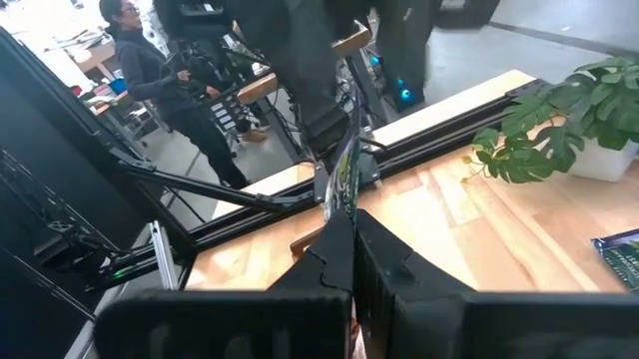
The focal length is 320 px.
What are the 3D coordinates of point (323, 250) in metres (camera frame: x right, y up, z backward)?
(0.001, -0.017, -0.076)

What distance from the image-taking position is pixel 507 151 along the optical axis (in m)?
0.411

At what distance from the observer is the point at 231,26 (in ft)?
0.612

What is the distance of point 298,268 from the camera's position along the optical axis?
6.7 cm

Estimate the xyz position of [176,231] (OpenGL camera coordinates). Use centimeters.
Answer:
(-28.5, -11.0, -64.8)

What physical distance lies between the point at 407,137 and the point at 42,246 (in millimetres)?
779

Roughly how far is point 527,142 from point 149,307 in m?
0.450

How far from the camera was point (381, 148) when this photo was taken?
62.3 cm

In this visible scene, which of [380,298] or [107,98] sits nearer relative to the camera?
[380,298]

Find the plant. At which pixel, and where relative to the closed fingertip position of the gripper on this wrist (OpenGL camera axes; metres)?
[559,126], offset (0.266, 0.077, -0.261)

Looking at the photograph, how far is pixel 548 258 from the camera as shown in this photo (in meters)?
0.341

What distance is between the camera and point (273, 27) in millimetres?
165

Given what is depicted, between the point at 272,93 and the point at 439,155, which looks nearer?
the point at 439,155

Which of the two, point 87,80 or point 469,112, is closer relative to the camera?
point 469,112

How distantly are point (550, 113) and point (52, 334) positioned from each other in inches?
108.74

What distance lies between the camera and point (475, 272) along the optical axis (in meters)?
0.367

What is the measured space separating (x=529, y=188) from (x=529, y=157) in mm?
68

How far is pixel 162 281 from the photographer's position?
1.996 feet
